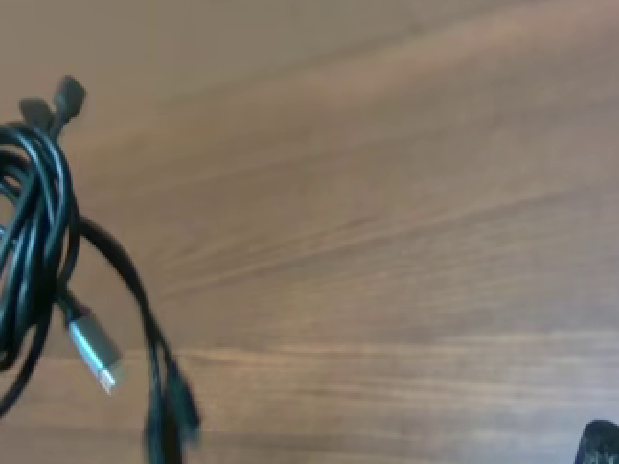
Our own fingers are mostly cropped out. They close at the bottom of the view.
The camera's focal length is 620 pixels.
At what distance from the camera does the metal-tipped plug at [91, 338] appear?
Relative to the camera, the metal-tipped plug at [91, 338] sits at a depth of 23.9 centimeters.
Is the metal-tipped plug at [91, 338] to your left, gripper-wise?
Yes.
